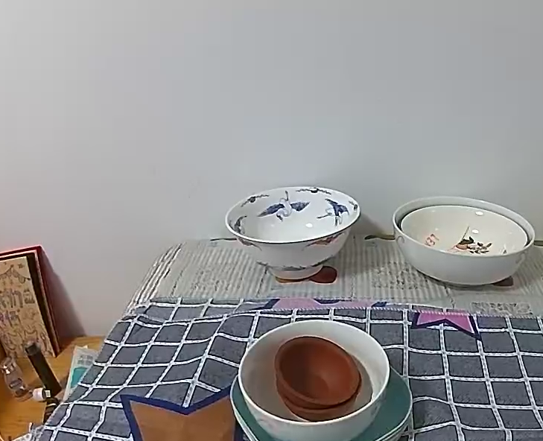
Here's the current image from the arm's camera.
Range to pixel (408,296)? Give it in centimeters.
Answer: 54.9 cm
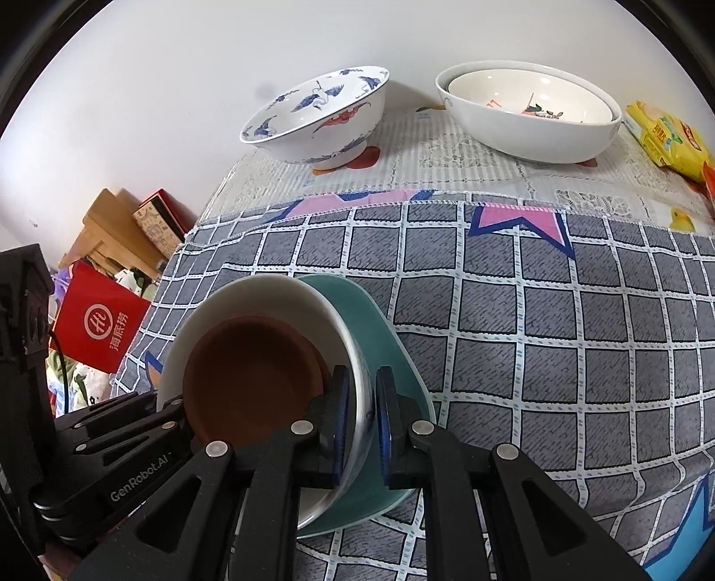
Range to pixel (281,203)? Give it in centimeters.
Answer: 27.5 cm
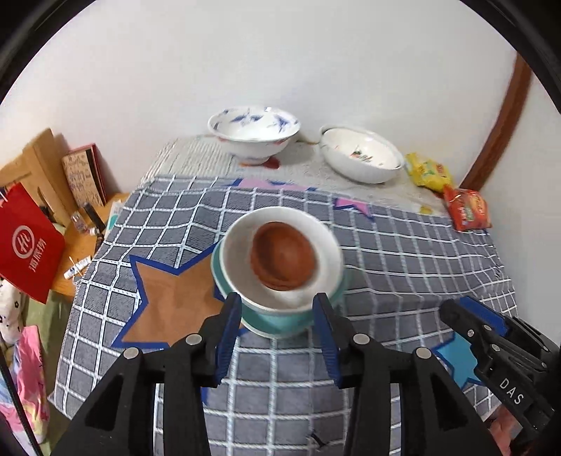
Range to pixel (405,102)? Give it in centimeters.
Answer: 39.1 cm
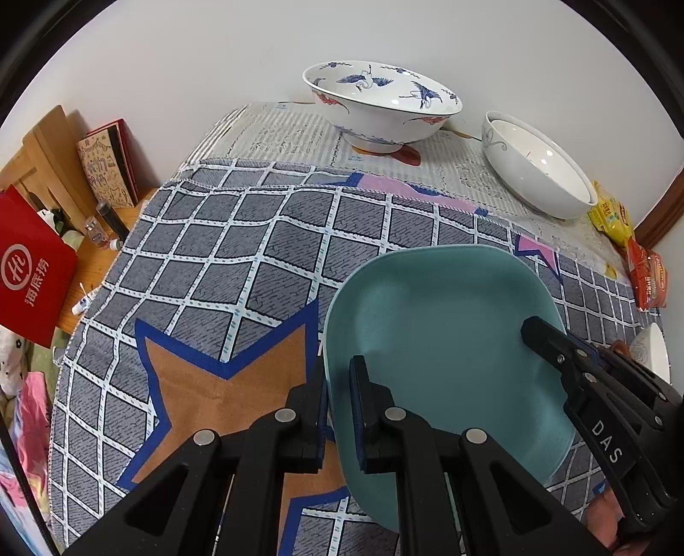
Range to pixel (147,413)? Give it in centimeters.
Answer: 12.0 cm
